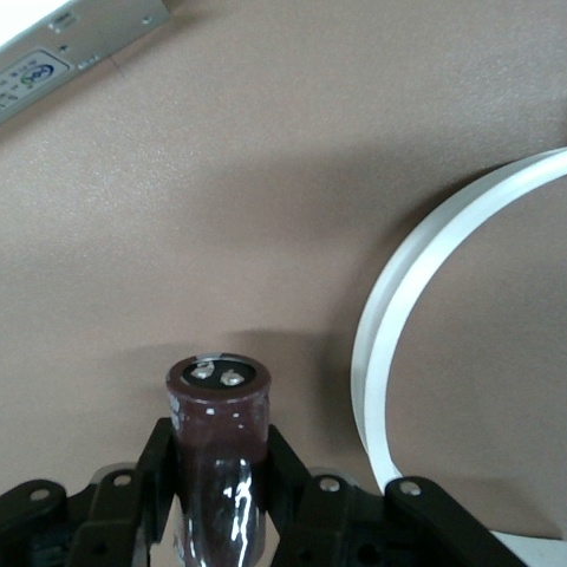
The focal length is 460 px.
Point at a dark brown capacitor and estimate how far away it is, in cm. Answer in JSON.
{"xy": [217, 431], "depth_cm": 12.6}
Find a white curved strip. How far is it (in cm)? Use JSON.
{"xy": [378, 341], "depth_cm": 14.6}
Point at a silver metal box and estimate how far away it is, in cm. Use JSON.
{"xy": [10, 64], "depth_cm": 12.7}
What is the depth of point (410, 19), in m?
0.15
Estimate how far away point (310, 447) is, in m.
0.18
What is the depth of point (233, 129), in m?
0.16
